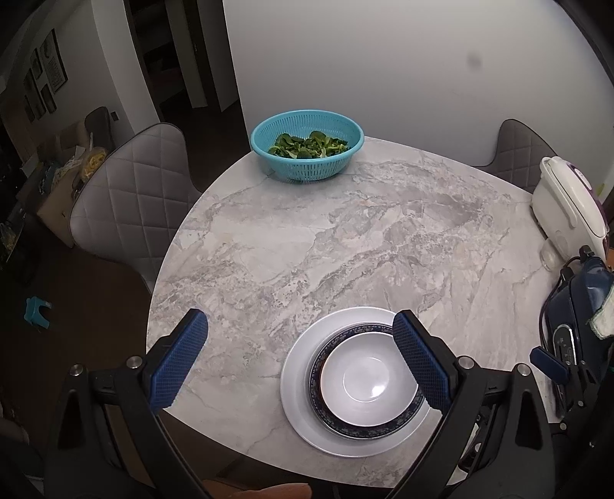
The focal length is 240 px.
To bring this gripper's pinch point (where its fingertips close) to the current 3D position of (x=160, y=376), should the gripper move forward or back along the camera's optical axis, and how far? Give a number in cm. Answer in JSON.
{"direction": "back", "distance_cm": 6.5}

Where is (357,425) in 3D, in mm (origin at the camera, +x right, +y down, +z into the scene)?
(72, 222, 230)

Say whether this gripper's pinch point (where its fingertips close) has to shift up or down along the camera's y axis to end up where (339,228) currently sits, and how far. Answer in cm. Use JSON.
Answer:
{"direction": "up", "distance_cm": 7.7}

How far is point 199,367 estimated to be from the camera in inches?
13.90

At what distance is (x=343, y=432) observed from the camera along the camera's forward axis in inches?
9.33

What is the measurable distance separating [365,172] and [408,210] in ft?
0.541

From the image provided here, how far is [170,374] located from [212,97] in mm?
3353

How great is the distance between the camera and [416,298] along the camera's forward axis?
40.7 centimetres

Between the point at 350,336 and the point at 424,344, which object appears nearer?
the point at 424,344

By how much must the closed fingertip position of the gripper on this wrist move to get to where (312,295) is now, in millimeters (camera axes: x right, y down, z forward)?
(22, 51, 294)

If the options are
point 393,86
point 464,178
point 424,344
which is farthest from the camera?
point 393,86

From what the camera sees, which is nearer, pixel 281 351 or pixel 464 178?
pixel 281 351

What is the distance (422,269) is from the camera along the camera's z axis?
0.438m

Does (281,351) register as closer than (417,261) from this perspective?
Yes

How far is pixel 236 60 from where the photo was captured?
0.894 m

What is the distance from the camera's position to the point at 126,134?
147.9 cm

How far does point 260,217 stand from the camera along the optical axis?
21.25 inches

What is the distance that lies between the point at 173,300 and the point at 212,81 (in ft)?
9.847

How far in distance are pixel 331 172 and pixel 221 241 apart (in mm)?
307

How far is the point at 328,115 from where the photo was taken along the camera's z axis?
62.4 centimetres

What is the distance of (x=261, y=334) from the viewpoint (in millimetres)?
387

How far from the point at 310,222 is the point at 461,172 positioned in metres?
0.535

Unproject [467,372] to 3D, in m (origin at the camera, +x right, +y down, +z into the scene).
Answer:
(0.060, 0.045, 0.061)

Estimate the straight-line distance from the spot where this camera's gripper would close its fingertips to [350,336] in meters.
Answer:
0.210

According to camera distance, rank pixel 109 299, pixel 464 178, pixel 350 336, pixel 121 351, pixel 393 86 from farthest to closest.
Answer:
pixel 109 299 → pixel 121 351 → pixel 393 86 → pixel 464 178 → pixel 350 336

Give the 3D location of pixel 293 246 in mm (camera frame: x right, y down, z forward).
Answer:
(-13, -4, 487)

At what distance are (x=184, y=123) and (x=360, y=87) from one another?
2731 millimetres
